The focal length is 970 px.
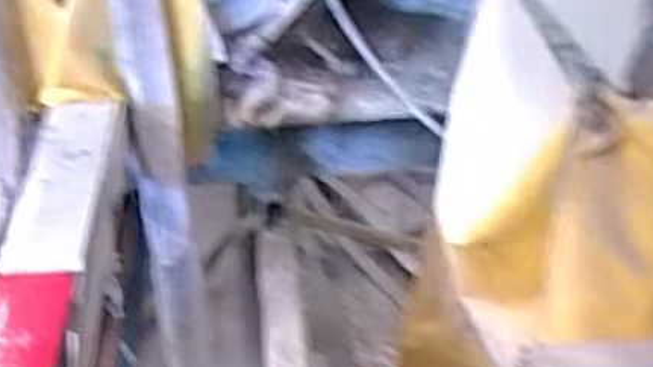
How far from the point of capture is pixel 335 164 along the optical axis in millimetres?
1259

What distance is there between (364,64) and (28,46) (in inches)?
15.05

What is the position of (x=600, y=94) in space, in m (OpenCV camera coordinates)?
(0.192, -0.062, 0.694)

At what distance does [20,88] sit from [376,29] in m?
0.493

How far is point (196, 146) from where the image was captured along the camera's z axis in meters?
1.142

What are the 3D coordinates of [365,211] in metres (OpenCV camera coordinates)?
(0.077, 0.055, 1.927)

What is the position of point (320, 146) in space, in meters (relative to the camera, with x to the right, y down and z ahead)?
(-0.008, -0.047, 1.226)

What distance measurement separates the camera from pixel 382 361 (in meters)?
1.630

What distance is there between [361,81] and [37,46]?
37.3 cm

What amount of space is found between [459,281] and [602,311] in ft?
0.735

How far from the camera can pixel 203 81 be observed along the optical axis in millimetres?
1075

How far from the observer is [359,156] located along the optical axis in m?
1.223

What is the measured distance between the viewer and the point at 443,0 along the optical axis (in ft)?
3.991

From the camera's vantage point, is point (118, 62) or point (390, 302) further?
point (390, 302)

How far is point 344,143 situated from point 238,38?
0.752 ft

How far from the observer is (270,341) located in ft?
3.676

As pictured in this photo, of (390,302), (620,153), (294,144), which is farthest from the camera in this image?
(390,302)

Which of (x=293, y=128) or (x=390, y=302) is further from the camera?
(x=390, y=302)

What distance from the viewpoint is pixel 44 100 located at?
1.006 meters

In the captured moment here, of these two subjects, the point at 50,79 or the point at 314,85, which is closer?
the point at 50,79

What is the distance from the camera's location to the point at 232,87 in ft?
3.524

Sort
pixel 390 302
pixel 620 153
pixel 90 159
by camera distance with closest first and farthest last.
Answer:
pixel 620 153 < pixel 90 159 < pixel 390 302

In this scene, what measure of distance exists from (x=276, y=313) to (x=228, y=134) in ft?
0.709
